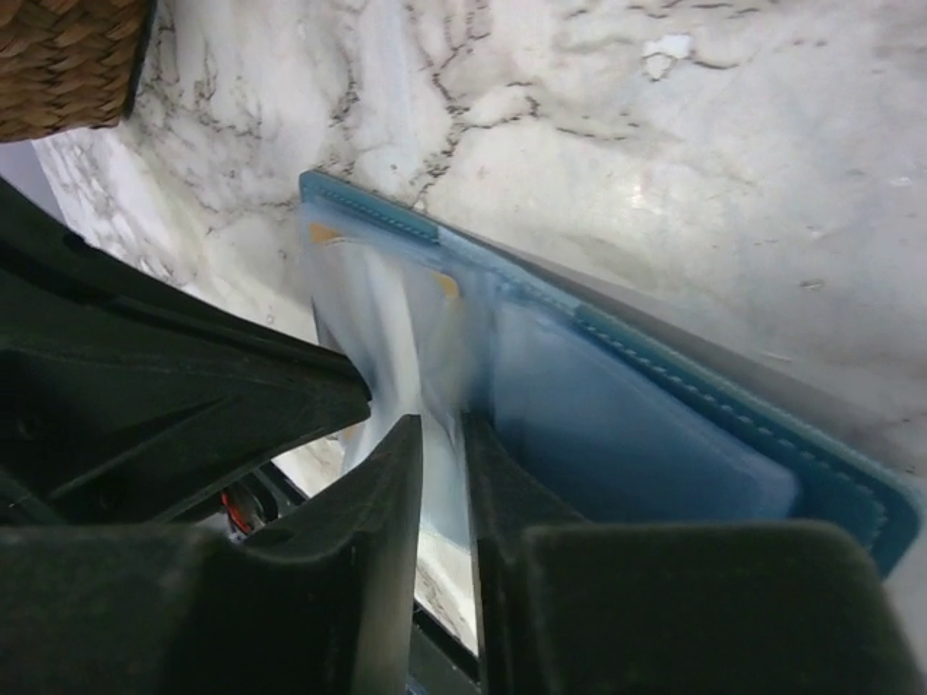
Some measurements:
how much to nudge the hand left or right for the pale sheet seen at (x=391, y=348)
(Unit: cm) For the pale sheet seen at (x=391, y=348): 1.5 centimetres left.
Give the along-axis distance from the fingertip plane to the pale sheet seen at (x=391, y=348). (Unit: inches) That'd be 0.8 inches.
